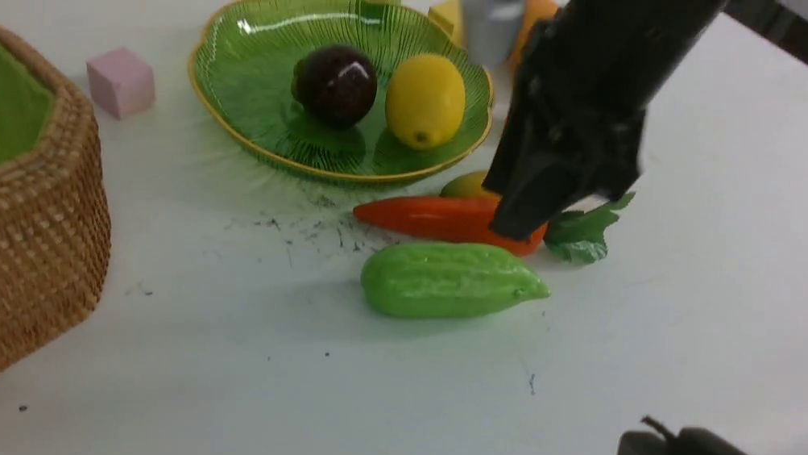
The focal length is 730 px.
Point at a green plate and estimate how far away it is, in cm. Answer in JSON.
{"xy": [217, 89], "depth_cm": 58.1}
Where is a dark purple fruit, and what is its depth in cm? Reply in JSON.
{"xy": [337, 74], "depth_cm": 55.4}
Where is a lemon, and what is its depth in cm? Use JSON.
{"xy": [425, 99], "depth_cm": 56.0}
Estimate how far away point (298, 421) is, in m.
0.439
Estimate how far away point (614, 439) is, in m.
0.464
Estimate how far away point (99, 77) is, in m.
0.543
